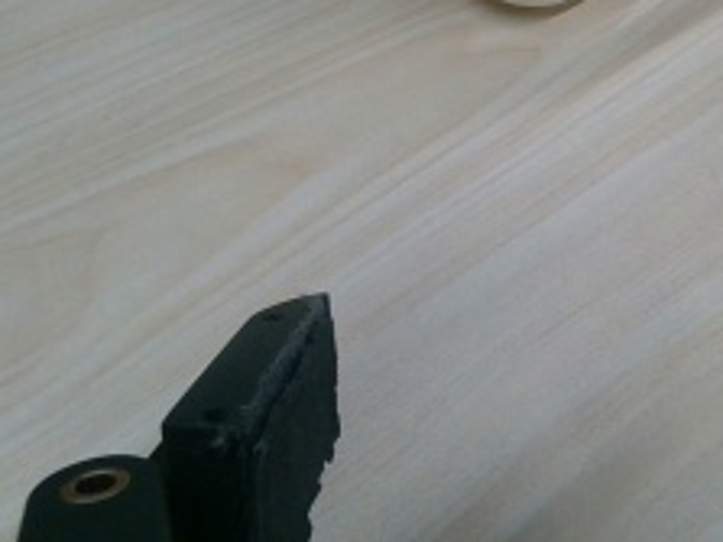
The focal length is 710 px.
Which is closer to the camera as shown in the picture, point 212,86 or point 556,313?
point 556,313

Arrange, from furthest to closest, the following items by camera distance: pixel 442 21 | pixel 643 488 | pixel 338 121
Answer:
pixel 442 21 → pixel 338 121 → pixel 643 488

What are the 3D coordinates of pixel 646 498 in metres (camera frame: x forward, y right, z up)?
(0.137, 0.059, -0.047)

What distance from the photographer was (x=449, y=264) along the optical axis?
17.3 cm

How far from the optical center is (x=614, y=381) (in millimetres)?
152

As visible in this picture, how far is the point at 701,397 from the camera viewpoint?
14.8cm

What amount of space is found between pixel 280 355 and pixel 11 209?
135 mm

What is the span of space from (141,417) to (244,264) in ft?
0.139

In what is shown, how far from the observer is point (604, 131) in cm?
19.2

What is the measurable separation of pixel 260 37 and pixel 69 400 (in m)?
0.119

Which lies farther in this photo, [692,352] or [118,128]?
[118,128]

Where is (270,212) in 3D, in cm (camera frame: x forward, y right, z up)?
(18.5, -2.2, 1.5)

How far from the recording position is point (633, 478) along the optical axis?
0.140 meters

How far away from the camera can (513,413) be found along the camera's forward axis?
150 mm

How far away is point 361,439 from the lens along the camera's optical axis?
5.93 inches

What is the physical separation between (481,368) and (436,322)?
0.016 meters

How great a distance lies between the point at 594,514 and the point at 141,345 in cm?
10.6

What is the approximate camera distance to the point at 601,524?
5.35 inches

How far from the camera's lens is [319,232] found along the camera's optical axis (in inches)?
7.12

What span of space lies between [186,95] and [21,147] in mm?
44

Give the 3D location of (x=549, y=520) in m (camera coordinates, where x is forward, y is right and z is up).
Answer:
(0.137, 0.038, -0.051)

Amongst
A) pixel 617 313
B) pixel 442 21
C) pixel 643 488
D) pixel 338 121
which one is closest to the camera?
pixel 643 488

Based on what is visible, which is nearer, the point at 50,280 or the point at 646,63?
the point at 50,280
